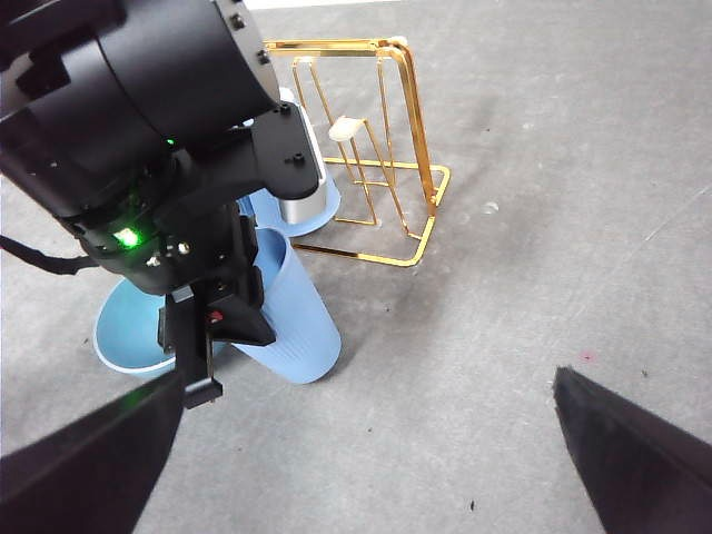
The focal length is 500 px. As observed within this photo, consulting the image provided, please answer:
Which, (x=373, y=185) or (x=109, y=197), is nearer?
(x=109, y=197)

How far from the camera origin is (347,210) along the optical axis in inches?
20.09

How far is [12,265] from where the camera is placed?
59.4 centimetres

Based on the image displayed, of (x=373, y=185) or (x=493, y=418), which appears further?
(x=373, y=185)

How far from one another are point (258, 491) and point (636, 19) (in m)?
0.63

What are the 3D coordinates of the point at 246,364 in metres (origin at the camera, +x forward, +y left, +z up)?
(0.429, 0.101, -0.085)

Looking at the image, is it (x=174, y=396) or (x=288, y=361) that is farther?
(x=288, y=361)

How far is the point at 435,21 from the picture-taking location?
68.7cm

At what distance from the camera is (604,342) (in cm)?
36.5

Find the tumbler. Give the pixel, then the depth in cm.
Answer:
(294, 322), 32.8 cm

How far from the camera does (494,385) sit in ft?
1.20

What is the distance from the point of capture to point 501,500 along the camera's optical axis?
320 millimetres

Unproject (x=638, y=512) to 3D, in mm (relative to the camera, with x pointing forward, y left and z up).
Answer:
(90, -49, -44)

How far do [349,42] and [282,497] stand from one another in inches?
12.98

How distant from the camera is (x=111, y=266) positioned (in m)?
0.23

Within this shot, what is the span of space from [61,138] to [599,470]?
190 mm

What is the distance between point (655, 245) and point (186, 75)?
0.37 metres

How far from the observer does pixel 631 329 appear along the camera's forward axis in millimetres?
365
